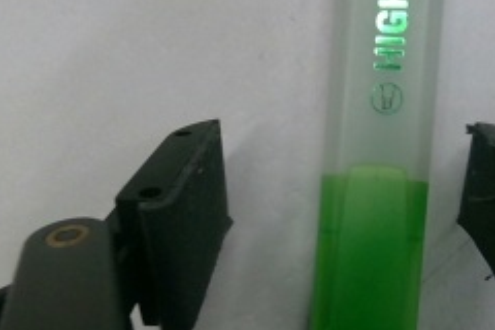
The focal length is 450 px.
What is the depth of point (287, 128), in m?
0.110
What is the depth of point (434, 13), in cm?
9.8
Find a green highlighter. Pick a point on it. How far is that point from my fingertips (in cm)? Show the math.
Where the fingertips would meet: at (335, 178), depth ≈ 10.8 cm
Green highlighter: at (386, 36), depth ≈ 9.4 cm
Ahead = object depth - fingertip depth = 9.4 - 10.8 = -1.4 cm
Right of the fingertips ≈ 1.0 cm
Down from the fingertips ≈ -3.0 cm
Straight-line distance = √(ahead² + right² + down²) = √((-1.4)² + 1.0² + (-3.0)²) = 3.5 cm
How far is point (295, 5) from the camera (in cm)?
11.0
